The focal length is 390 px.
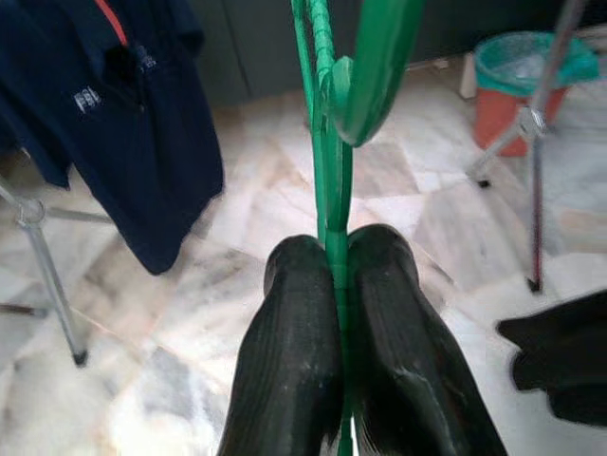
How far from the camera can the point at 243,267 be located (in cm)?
98.6

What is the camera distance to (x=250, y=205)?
1119mm

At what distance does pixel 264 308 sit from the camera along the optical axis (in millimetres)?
69

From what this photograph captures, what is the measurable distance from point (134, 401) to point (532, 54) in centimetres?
131.8

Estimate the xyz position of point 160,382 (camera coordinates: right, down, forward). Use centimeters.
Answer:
(-32.5, 33.6, 83.0)

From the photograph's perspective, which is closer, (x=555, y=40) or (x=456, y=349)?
(x=456, y=349)

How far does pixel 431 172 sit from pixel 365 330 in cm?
111.9

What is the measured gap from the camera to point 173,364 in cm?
85.1

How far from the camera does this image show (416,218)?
40.06 inches

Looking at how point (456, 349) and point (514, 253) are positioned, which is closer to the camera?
point (456, 349)

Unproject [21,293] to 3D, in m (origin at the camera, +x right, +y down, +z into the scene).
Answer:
(-0.774, 0.177, 1.022)

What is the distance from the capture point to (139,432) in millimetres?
777

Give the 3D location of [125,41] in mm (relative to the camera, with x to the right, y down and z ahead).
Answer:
(-292, -292, 604)

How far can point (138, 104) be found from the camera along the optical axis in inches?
26.93

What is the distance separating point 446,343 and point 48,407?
1038 millimetres

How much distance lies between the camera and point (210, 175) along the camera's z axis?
0.959 m

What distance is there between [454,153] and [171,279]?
88.0cm

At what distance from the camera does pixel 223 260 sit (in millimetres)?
1007

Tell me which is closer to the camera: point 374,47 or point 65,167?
point 374,47

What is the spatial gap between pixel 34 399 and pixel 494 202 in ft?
3.912

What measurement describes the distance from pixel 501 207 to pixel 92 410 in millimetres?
1074

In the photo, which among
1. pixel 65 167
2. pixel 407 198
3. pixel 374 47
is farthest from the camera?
pixel 407 198

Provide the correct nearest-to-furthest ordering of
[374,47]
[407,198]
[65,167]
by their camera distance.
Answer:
[374,47] → [65,167] → [407,198]
